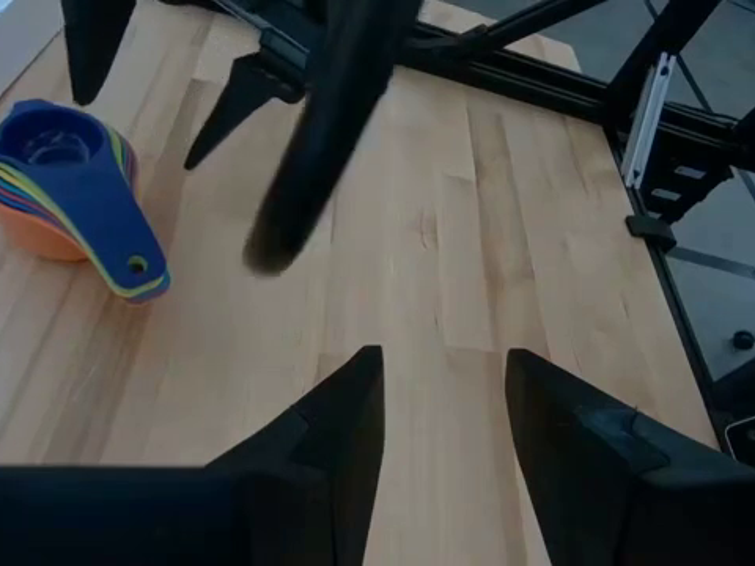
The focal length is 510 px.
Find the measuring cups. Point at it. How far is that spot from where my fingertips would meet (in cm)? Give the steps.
Where the fingertips would meet: at (456, 377), depth ~ 11.0 cm
Measuring cups: at (57, 187), depth ~ 27.2 cm
Ahead = object depth - fingertip depth = 27.2 - 11.0 = 16.2 cm
Right of the fingertips ~ -20.0 cm
Down from the fingertips ~ -7.3 cm
Distance = sqrt(ahead**2 + right**2 + down**2) = sqrt(16.2**2 + (-20.0)**2 + (-7.3)**2) = 26.8 cm
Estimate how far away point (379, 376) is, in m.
0.09
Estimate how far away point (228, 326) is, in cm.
33.9
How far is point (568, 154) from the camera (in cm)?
59.0
